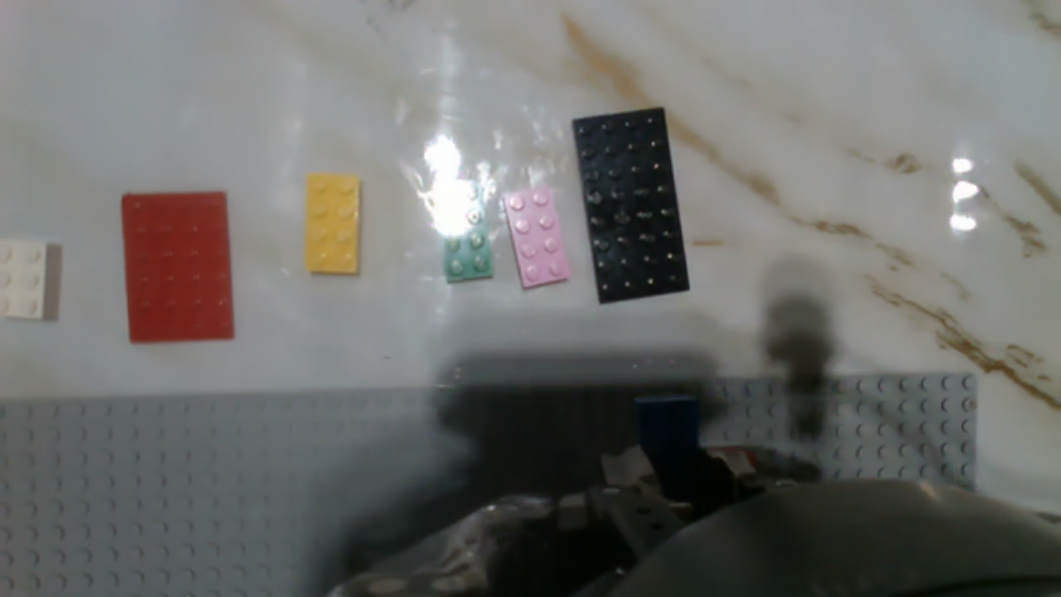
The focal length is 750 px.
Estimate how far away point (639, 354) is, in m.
0.261
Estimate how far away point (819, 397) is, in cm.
26.8
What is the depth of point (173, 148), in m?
0.243
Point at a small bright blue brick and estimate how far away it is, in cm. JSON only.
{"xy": [665, 427], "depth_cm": 19.6}
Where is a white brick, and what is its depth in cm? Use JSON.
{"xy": [25, 279], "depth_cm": 23.4}
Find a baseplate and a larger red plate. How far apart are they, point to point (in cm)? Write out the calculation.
Baseplate: at (164, 481), depth ≈ 24.4 cm
Larger red plate: at (178, 266), depth ≈ 24.3 cm
Offset across the image ≈ 7.0 cm
Depth offset = 24.4 − 24.3 = 0.1 cm
Straight-line distance = √(offset across the image² + depth offset²) = √(7.0² + 0.1²) = 7.0 cm
